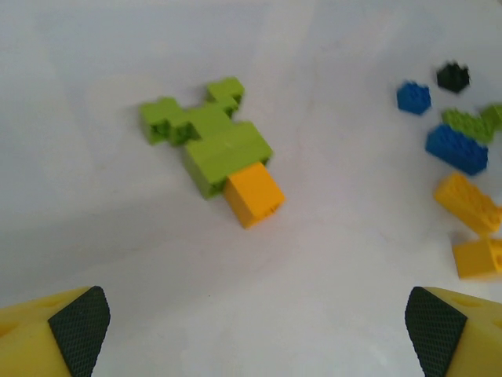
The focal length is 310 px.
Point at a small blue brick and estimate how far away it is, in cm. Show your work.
Position in the image: (412, 96)
Endpoints: (397, 92), (430, 103)
Span in pixels = √((430 - 397)² + (103 - 92)²) = 35 px
True span ≈ 4.0 cm
Distance from the camera = focal length × true span / span in pixels = 310 × 4.0 / 35 = 35.4 cm
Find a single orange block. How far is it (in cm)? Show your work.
Position in the image: (253, 195)
Endpoints: (231, 207), (273, 181)
Span in pixels = √((273 - 231)² + (207 - 181)²) = 49 px
True span ≈ 4.1 cm
Distance from the camera = focal length × true span / span in pixels = 310 × 4.1 / 49 = 25.9 cm
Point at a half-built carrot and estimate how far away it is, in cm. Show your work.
Position in the image: (216, 149)
Endpoints: (193, 108), (247, 227)
Span in pixels = √((247 - 193)² + (227 - 108)²) = 131 px
True span ≈ 10.9 cm
Distance from the camera = focal length × true span / span in pixels = 310 × 10.9 / 131 = 25.8 cm
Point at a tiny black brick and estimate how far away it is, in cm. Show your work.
Position in the image: (453, 76)
Endpoints: (438, 70), (469, 83)
Span in pixels = √((469 - 438)² + (83 - 70)²) = 34 px
True span ≈ 4.2 cm
Distance from the camera = focal length × true span / span in pixels = 310 × 4.2 / 34 = 38.3 cm
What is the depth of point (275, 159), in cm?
29.7
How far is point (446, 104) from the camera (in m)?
0.401
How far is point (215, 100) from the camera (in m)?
0.274
